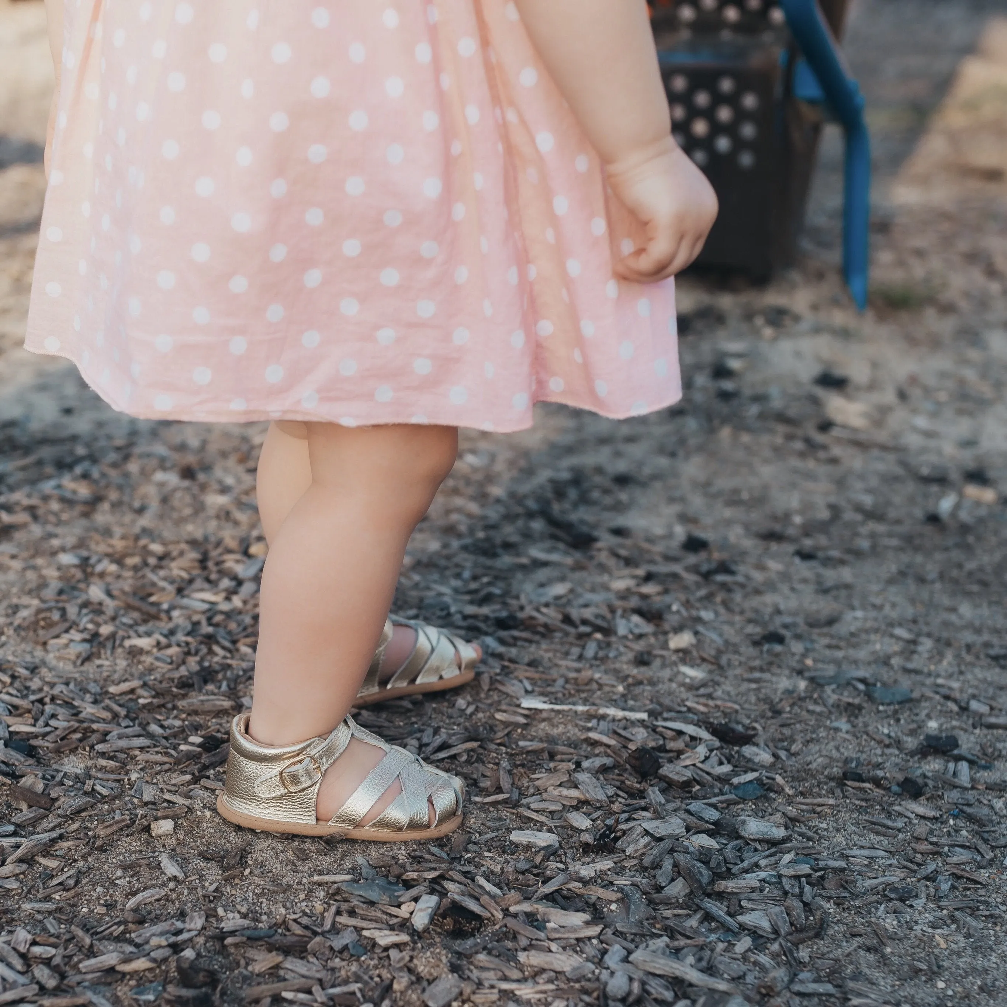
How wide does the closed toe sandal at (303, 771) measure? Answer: 65 mm.
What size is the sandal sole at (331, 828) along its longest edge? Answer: 129 mm.
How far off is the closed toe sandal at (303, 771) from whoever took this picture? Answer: 961 mm.
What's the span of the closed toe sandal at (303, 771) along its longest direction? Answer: 129 mm.
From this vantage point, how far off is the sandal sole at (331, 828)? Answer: 974 mm.
